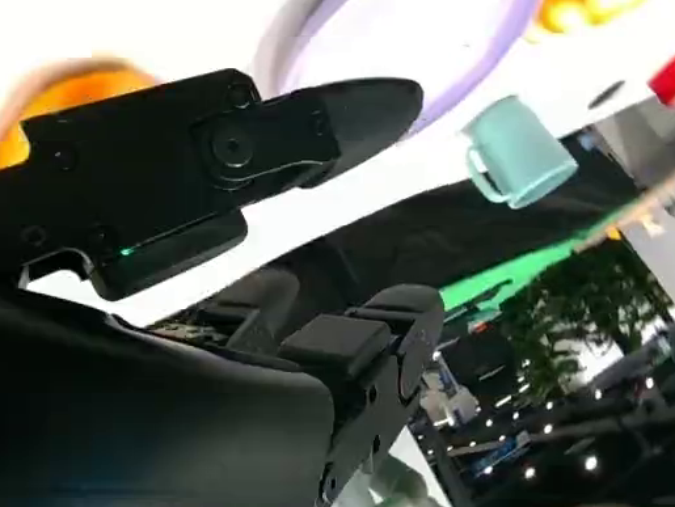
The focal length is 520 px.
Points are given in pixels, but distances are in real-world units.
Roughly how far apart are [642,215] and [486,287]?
1834 mm

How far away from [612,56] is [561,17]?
0.856ft

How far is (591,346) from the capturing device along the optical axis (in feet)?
13.348

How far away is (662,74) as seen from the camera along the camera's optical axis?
28.05 inches

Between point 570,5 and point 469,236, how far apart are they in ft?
2.228

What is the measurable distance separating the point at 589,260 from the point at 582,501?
2.340 metres

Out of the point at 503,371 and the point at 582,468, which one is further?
the point at 582,468

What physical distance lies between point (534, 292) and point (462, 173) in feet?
12.804

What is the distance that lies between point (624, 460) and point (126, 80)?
17.484 ft

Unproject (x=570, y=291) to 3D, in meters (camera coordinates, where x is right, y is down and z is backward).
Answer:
(1.892, 0.311, -4.123)

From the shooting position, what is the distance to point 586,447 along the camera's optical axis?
4689mm

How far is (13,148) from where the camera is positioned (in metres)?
0.259

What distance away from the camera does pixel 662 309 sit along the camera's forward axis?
12.601 ft

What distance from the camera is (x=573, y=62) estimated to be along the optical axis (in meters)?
0.537

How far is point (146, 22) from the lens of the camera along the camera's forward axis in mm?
239

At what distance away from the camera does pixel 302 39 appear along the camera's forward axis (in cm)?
27.4

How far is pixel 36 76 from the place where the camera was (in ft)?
0.772

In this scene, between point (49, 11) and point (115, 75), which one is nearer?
point (49, 11)

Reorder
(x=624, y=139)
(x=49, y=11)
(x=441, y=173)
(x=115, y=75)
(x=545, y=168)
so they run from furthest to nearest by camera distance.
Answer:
(x=624, y=139), (x=441, y=173), (x=545, y=168), (x=115, y=75), (x=49, y=11)

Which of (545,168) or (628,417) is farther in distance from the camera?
(628,417)

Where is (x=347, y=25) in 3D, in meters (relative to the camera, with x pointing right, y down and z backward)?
(0.006, -0.134, -0.306)

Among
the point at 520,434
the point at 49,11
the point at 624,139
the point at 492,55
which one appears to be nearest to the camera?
the point at 49,11

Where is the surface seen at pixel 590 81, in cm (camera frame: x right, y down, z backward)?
(30.5, -20.7, -61.8)
